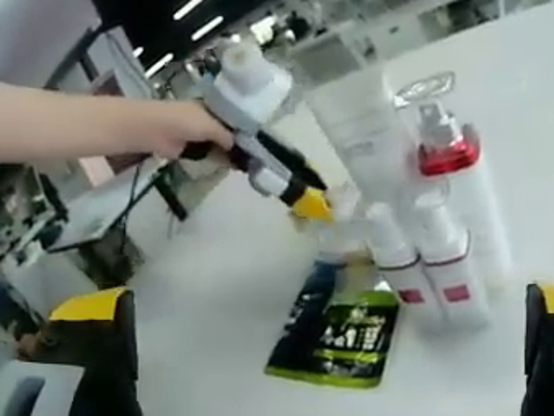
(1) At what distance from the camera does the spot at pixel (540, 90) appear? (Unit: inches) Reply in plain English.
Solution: The camera sees the spot at pixel (540, 90) at a depth of 15.1 inches.
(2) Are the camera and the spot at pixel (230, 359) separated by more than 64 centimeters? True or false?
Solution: false
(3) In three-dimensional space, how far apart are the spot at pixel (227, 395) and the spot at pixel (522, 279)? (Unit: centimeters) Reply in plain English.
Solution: The actual distance between the spot at pixel (227, 395) and the spot at pixel (522, 279) is close to 27.3 centimeters.
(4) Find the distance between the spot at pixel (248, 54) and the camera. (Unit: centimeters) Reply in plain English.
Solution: In this image, the depth of the spot at pixel (248, 54) is roughly 29.7 centimeters.
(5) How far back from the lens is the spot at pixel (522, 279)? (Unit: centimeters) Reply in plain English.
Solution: The spot at pixel (522, 279) is at a depth of 21.2 centimeters.
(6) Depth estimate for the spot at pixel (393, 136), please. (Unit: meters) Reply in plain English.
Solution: The depth of the spot at pixel (393, 136) is 0.196 meters.
